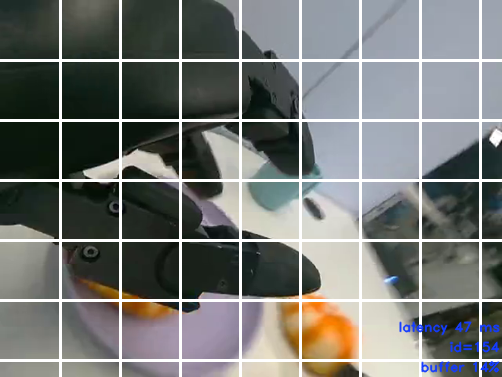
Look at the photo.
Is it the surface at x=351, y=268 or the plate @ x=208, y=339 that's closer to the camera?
plate @ x=208, y=339
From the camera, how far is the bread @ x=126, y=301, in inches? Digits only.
9.3
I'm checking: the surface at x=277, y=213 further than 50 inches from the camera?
No.
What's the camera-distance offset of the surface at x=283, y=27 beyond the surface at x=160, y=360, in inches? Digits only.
8.4
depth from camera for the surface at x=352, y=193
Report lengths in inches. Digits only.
30.0
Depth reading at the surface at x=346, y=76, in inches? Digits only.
20.5
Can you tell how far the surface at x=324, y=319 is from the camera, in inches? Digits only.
14.3
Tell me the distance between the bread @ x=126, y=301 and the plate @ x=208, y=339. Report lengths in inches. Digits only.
3.4
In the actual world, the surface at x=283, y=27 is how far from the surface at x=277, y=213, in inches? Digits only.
11.8
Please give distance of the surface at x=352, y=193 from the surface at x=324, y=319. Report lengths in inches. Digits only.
17.8
